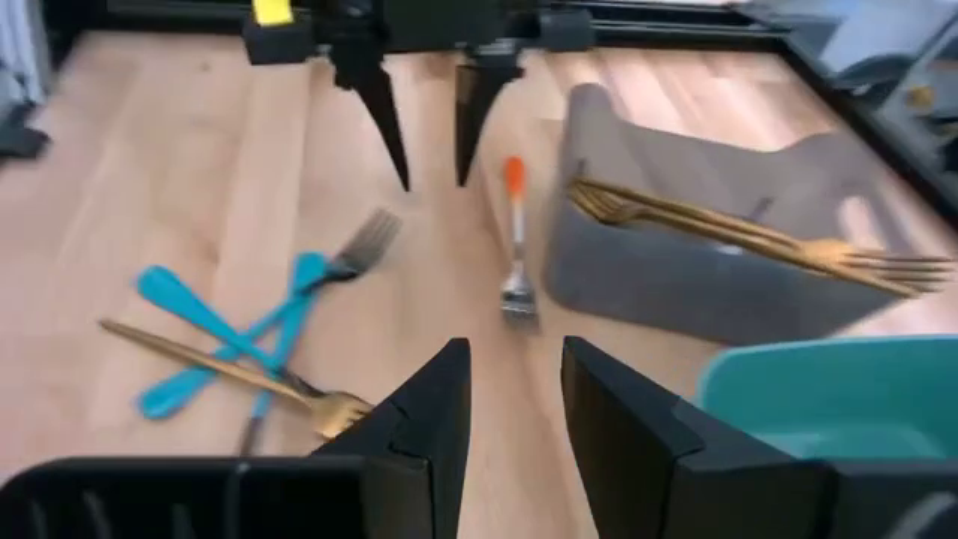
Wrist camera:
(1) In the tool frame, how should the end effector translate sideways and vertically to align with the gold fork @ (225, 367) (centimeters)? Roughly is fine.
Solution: 14cm left, 8cm down.
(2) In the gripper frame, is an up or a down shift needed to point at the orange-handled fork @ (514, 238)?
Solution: Down.
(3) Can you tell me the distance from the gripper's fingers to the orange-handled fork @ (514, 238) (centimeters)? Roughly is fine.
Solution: Around 24cm.
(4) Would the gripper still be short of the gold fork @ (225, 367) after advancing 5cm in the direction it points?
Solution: Yes.
